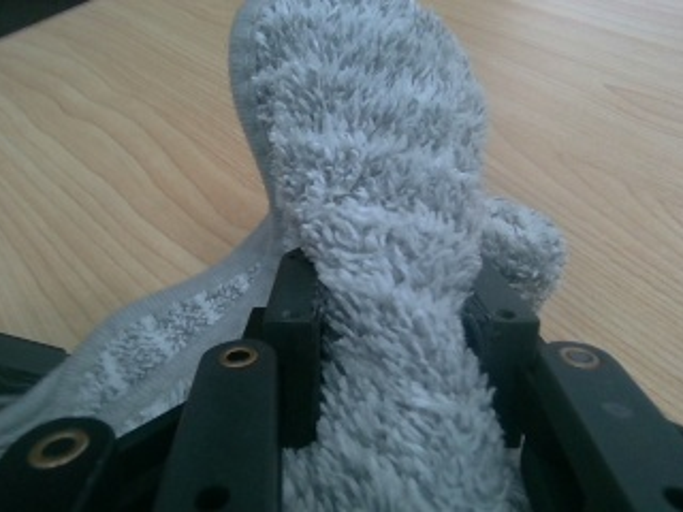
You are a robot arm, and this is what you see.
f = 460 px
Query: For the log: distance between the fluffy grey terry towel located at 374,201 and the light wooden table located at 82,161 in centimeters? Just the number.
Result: 18.2
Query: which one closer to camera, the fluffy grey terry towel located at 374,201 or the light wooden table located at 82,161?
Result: fluffy grey terry towel
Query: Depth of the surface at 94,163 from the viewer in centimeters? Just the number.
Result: 21.2
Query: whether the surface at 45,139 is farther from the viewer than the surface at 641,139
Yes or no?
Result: Yes
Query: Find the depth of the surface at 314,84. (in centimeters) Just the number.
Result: 9.4
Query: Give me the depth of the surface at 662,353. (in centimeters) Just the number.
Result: 13.1
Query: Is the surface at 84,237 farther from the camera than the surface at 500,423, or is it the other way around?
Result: surface at 84,237
